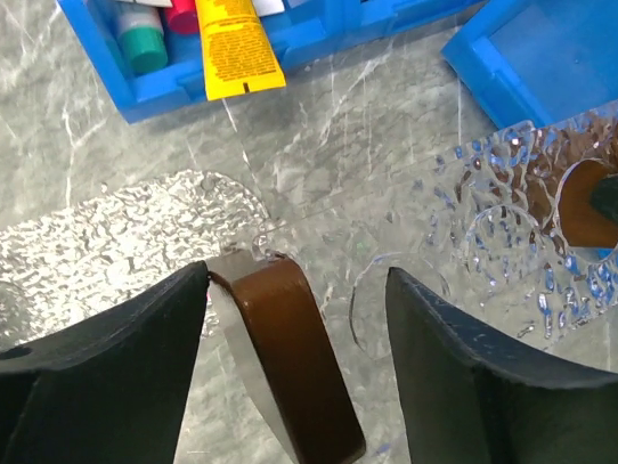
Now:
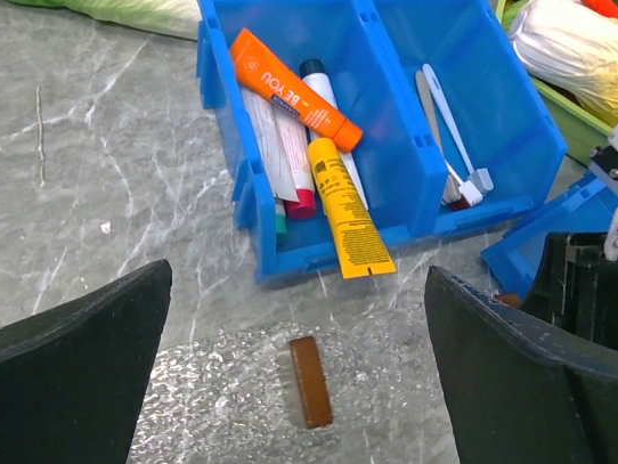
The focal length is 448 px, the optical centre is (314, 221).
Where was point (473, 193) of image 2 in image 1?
out of view
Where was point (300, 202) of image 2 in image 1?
[175, 6]
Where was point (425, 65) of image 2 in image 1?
out of view
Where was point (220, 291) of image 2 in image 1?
[97, 139]
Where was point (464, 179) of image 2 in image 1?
out of view
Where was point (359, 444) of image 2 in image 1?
hidden
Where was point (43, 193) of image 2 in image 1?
out of view
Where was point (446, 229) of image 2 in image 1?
[382, 19]
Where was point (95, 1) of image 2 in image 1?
out of view
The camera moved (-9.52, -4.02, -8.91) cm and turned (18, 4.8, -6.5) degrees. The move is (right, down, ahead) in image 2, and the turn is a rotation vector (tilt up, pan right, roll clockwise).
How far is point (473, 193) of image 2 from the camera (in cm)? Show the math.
Same point in image 1: out of view, so can't triangulate
Estimated depth ≈ 48.7 cm
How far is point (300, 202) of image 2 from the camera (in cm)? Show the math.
Same point in image 1: (175, 6)
Lens distortion: small
Corrected for the turn = (175, 6) rotated by (-18, -4.8, 6.5) degrees = (164, 143)
Parallax in x = 164 - 300 = -136 px
Pixels from centre = 164 - 314 = -150 px
Depth = (focal length · move right - pixels from centre · move ahead) / parallax = (448 · (-9.52) - (-150) · (-8.91)) / (-136) = (-4264.96 - 1336.5) / (-136) = -5601.46 / (-136) = 41.2 cm
